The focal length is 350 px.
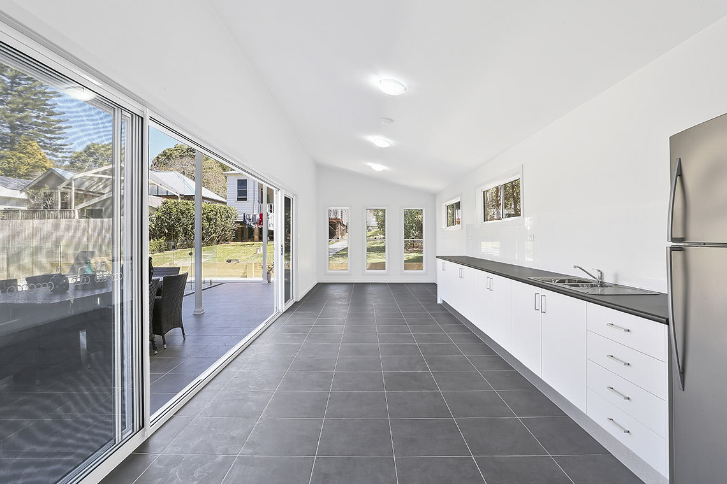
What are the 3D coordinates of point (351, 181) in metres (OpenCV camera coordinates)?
(-0.32, -1.65, 9.55)

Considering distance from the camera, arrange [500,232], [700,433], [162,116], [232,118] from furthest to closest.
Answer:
[500,232]
[232,118]
[162,116]
[700,433]

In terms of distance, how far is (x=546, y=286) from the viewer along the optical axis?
2.74 metres

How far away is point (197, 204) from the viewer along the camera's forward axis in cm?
561

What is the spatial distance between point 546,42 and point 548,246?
6.79 feet

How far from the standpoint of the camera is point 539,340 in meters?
2.83

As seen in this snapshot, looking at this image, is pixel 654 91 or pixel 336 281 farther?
pixel 336 281

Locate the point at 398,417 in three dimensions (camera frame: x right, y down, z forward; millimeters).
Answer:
(250, 1240, 2490)

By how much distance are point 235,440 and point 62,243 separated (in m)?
1.48

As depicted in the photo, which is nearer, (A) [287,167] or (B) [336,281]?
(A) [287,167]

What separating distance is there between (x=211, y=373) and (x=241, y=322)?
2.16 metres

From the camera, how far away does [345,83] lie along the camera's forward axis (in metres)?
3.86

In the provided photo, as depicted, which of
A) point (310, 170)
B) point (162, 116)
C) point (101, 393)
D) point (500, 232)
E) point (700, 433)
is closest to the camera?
point (700, 433)

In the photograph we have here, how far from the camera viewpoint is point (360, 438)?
7.32 ft

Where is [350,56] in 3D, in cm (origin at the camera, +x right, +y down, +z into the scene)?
(-12, -172, 326)

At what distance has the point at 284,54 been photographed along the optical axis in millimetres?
3576

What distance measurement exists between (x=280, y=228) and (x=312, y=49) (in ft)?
10.5

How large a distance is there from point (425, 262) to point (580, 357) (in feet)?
24.5

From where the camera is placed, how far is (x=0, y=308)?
1.30 metres

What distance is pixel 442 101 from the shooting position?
3.72 m

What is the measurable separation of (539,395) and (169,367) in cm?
335

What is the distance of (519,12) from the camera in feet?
7.02

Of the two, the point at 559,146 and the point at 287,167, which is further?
the point at 287,167
